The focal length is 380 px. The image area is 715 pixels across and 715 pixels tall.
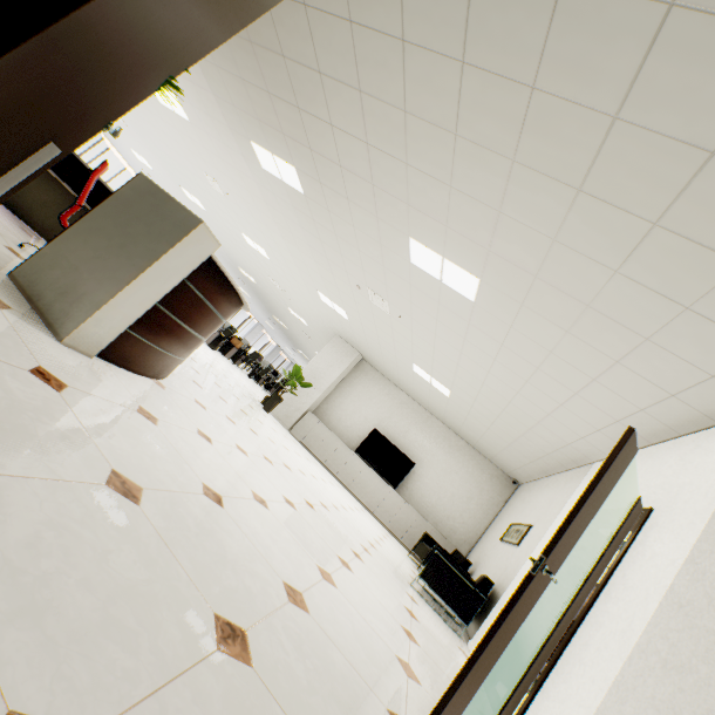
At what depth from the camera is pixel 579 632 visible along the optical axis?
2.90 m

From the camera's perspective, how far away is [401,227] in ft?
14.3

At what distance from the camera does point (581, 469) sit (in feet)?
18.8

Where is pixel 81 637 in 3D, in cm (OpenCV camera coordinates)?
(-66, 66, 91)

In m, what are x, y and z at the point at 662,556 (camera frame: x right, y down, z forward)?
(2.16, 1.40, 2.65)

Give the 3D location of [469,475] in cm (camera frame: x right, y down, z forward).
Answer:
(290, 303, 970)

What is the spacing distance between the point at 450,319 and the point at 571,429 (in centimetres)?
224

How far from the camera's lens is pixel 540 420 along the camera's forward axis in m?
5.63

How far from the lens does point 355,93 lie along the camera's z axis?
3234mm

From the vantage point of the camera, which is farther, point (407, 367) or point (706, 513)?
point (407, 367)

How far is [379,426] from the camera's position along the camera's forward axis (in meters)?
10.5

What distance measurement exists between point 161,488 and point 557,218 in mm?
3088

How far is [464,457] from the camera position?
32.4ft

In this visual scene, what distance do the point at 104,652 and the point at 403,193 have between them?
154 inches

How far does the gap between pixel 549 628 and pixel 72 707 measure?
3.17 m

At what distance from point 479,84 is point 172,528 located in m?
3.06

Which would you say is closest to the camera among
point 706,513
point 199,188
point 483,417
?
point 706,513

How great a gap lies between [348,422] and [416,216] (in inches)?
298

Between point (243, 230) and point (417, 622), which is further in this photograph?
point (243, 230)

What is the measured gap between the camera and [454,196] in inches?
131

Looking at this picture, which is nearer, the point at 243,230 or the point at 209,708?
the point at 209,708

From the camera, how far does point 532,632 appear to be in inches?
184

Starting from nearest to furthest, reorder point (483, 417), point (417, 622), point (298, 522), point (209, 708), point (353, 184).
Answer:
point (209, 708), point (298, 522), point (417, 622), point (353, 184), point (483, 417)
